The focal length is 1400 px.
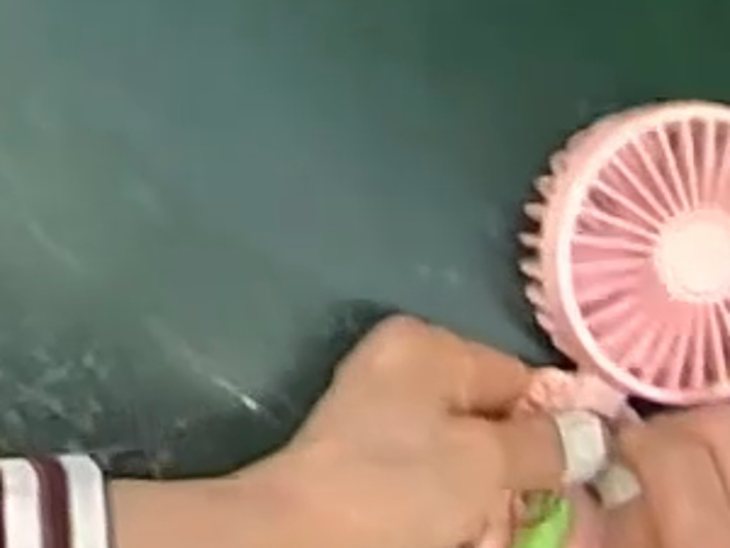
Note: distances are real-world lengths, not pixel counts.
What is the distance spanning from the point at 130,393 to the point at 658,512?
0.536 feet

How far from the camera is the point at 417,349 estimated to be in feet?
1.310

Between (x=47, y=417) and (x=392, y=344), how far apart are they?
0.374ft

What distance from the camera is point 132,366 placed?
0.439m

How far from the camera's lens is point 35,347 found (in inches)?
17.01

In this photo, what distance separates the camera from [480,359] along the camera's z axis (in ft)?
1.375

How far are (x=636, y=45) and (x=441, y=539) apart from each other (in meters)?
0.193

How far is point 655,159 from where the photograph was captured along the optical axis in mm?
425

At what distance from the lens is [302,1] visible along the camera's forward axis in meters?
0.461

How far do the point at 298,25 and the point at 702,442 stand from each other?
0.183 m

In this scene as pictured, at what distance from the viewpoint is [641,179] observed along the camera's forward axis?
0.425m

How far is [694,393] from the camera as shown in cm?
42.8

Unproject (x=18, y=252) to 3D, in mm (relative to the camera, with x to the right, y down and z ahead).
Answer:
(-109, -7, 435)

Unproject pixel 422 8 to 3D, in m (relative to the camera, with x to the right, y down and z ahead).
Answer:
(0.018, -0.088, 0.465)

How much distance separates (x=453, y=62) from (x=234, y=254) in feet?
0.318

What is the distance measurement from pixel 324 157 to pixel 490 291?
0.229ft

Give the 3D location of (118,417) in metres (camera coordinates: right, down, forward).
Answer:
(-0.078, 0.045, 0.437)

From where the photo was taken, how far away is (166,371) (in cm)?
44.2
